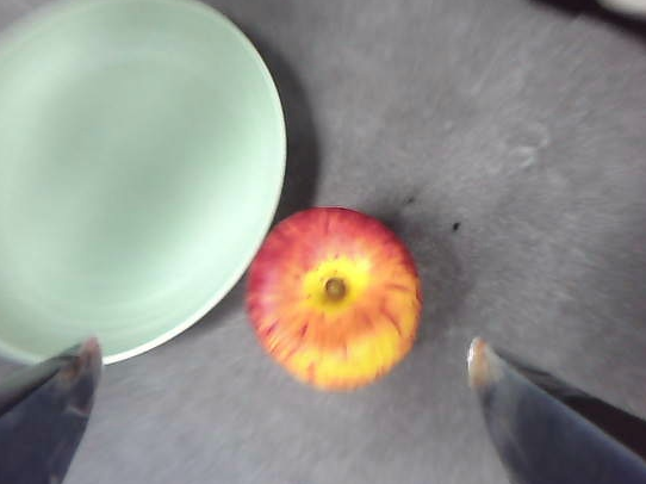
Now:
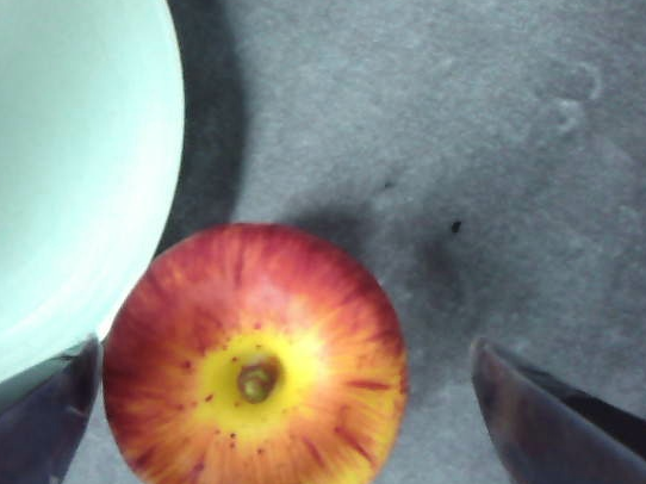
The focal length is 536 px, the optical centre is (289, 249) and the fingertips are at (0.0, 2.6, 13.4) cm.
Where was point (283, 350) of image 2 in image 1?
[350, 271]
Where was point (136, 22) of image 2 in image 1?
[256, 103]
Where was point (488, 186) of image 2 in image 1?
[476, 201]
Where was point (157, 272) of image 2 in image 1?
[281, 228]
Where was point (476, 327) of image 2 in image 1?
[469, 289]
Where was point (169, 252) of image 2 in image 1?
[287, 219]
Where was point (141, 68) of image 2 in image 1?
[257, 129]
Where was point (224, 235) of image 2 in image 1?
[317, 210]
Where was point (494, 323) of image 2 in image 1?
[481, 287]
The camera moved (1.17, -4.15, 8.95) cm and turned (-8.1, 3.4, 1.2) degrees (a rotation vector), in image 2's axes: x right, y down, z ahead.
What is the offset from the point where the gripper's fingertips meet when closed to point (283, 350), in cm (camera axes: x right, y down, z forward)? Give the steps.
Same point in image 1: (350, 271)
Lens distortion: small
Without the rotation = (350, 271) rotated by (8.1, -3.4, -1.2) degrees = (318, 194)
Parallax in y = 194 - 350 = -156 px
Pixels from centre = 194 - 249 = -55 px
Depth = (focal length * move down - pixels from centre * move ahead) / parallax = (536 * (-4.15) - (-55) * 8.95) / (-156) = (-2224.4 - (-492.25)) / (-156) = -1732.15 / (-156) = 11.1 cm
Right of the camera = (x - centre x) * depth / focal length = (283 - 289) * 11.1 / 536 = -0.1 cm
Down from the camera = (y - centre y) * depth / focal length = (350 - 249) * 11.1 / 536 = 2.1 cm
From the fingertips = (right, down, depth) - fingertips = (-0.1, 2.1, 11.1) - (0.0, 2.6, 13.4) = (-0.1, -0.5, -2.3) cm
If I closed now, would that point be between the fingertips? maybe
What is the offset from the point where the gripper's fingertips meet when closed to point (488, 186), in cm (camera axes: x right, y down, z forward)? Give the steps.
Same point in image 1: (476, 201)
Lens distortion: small
Without the rotation = (476, 201) rotated by (8.1, -3.4, -1.2) degrees = (443, 121)
Parallax in y = 121 - 186 = -65 px
Pixels from centre = 121 - 249 = -128 px
Depth = (focal length * move down - pixels from centre * move ahead) / parallax = (536 * (-4.15) - (-128) * 8.95) / (-65) = (-2224.4 - (-1145.6)) / (-65) = -1078.8 / (-65) = 16.6 cm
Right of the camera = (x - centre x) * depth / focal length = (488 - 289) * 16.6 / 536 = 6.2 cm
Down from the camera = (y - centre y) * depth / focal length = (186 - 249) * 16.6 / 536 = -2.0 cm
From the fingertips = (right, down, depth) - fingertips = (6.2, -2.0, 16.6) - (0.0, 2.6, 13.4) = (6.2, -4.6, 3.2) cm
If I closed now, would that point be between the fingertips? no
